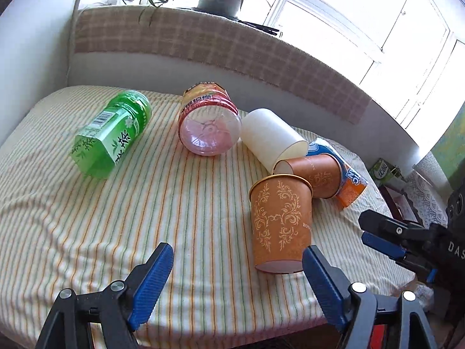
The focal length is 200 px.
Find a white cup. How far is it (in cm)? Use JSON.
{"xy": [272, 139], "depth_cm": 26.0}
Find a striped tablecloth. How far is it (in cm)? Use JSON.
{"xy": [75, 216], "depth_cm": 14.8}
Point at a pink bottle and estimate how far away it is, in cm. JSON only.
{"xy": [208, 128], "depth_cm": 23.8}
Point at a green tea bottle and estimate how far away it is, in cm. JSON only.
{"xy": [112, 136], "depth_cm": 16.6}
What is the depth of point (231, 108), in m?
0.225
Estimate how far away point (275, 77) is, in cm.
45.3
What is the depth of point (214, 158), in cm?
27.7
